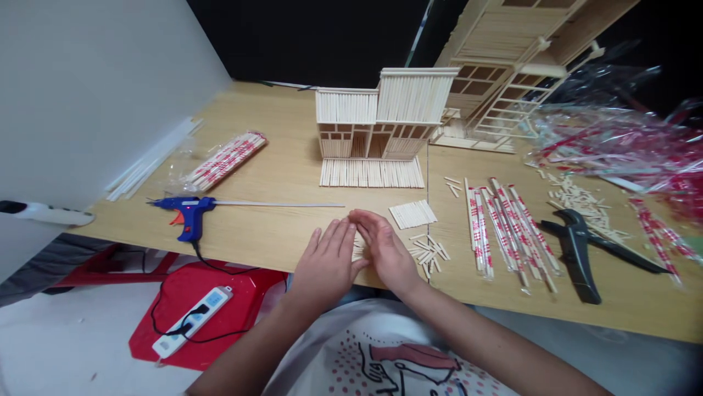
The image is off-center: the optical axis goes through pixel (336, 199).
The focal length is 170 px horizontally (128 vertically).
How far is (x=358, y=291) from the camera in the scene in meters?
0.373

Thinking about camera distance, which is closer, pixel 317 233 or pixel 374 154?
pixel 317 233

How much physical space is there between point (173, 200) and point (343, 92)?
0.385m

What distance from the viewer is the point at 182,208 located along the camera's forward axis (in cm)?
31.5

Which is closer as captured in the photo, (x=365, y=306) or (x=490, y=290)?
(x=490, y=290)

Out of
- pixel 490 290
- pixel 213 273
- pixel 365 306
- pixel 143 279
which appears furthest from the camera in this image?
pixel 143 279

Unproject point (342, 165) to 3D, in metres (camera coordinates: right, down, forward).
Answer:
(0.014, -0.098, 0.378)

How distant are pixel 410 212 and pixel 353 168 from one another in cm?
16.7

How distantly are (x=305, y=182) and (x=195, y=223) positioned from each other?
0.221 metres

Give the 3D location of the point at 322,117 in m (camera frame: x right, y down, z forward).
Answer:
(-0.022, -0.176, 0.282)

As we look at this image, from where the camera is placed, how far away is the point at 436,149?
0.406 metres

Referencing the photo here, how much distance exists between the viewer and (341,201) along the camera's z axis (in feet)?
1.122

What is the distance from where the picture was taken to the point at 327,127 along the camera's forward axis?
30.1cm

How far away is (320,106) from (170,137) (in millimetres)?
398

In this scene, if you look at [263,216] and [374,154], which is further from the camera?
[374,154]

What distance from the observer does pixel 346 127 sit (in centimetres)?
30.3

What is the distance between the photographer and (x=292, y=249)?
0.956ft

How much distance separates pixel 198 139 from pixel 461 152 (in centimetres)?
62.1

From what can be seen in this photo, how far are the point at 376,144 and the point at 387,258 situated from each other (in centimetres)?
34.1

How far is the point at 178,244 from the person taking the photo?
29.8cm

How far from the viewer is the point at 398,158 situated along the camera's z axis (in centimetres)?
37.4

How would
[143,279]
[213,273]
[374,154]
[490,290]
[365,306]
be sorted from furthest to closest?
[143,279], [213,273], [374,154], [365,306], [490,290]

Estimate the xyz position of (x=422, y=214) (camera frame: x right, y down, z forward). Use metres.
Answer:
(0.162, 0.036, 0.323)
